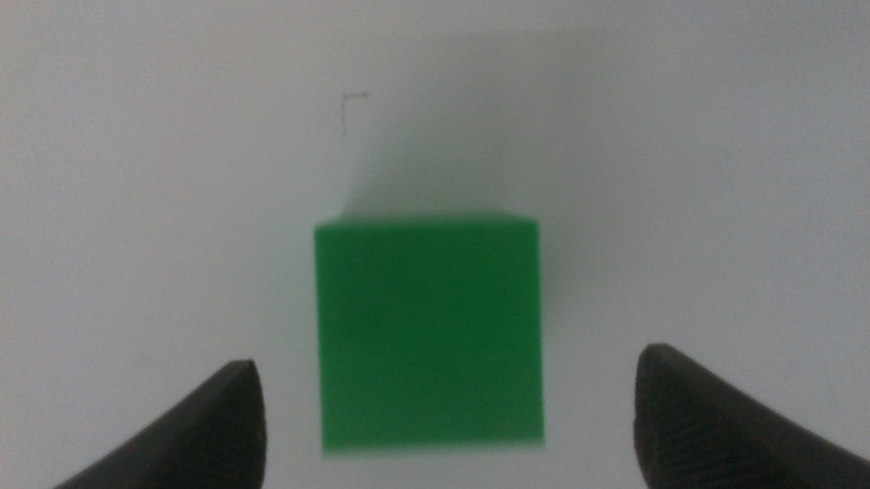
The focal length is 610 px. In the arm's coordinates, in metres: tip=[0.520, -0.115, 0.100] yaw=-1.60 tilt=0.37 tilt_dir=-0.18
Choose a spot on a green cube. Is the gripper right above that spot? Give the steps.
Green cube: at (430, 292)
Going straight down, the gripper lands at: (450, 363)
Offset right in the image ≈ -0.004 m
Offset up in the image ≈ 0.018 m
Image right, in the arm's axes = (cos(yaw), sin(yaw)) = (cos(-1.60), sin(-1.60)) = (-0.029, -1.000)
Image up, in the arm's axes = (-sin(yaw), cos(yaw)) = (1.000, -0.029)
Move = offset right × image right + offset up × image up = -0.004 × (-0.029, -1.000) + 0.018 × (1.000, -0.029) = (0.018, 0.003) m
Goal = tip + move = (0.520, -0.115) + (0.018, 0.003) = (0.538, -0.112) m
Length of the move = √(0.018² + 0.003²) = 0.018 m
Lined up (within 0.02 m)? 0.018 < 0.02, so yes
